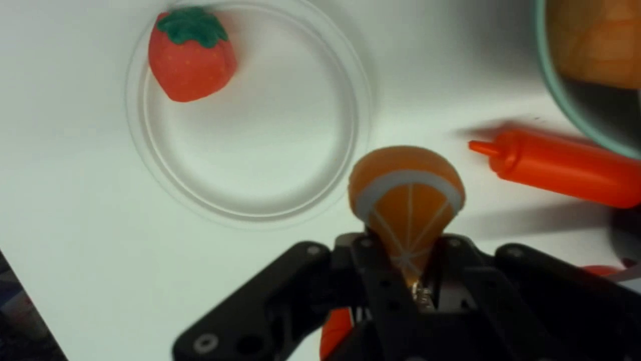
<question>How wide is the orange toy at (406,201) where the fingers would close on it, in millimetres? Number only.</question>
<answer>41</answer>
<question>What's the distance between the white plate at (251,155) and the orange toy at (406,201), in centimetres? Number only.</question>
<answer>17.4</answer>
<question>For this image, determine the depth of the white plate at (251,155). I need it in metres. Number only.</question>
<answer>0.284</answer>
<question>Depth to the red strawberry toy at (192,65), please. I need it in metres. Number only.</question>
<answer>0.218</answer>
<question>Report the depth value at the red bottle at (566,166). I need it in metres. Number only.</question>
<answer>0.238</answer>
